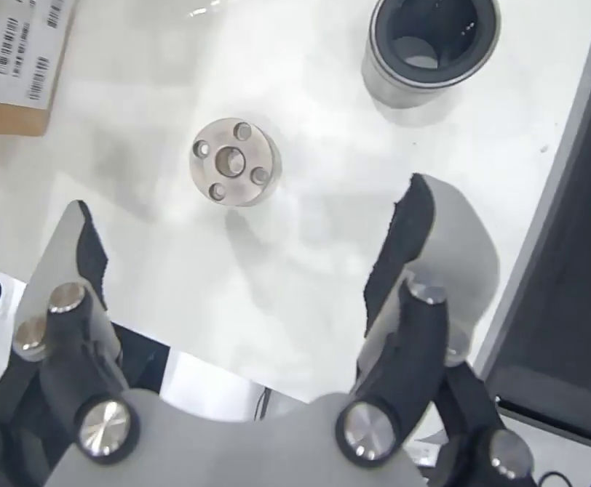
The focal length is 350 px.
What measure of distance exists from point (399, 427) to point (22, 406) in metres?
0.074

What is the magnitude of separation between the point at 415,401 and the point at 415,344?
11 mm

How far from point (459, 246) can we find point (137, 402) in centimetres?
8.0

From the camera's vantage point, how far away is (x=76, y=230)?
0.095 metres

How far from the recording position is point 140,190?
25.2cm

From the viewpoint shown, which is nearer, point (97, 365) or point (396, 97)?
point (97, 365)

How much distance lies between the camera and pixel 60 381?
0.065 m

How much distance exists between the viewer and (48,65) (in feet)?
0.727

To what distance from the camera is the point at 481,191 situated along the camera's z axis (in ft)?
0.708

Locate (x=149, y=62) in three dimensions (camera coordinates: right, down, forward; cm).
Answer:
(-10.7, -13.1, 22.6)

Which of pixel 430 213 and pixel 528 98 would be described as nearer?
pixel 430 213

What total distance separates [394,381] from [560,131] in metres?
0.206

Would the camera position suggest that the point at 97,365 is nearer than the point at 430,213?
Yes

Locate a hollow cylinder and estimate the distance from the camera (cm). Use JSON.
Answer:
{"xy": [430, 34], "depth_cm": 17.8}

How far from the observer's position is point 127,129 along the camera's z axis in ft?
0.791

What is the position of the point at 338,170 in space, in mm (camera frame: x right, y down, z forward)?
(27, -47, 226)

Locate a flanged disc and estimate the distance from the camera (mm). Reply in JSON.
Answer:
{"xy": [235, 161], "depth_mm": 224}

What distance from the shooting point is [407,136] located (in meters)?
0.215

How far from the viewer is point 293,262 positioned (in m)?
0.246
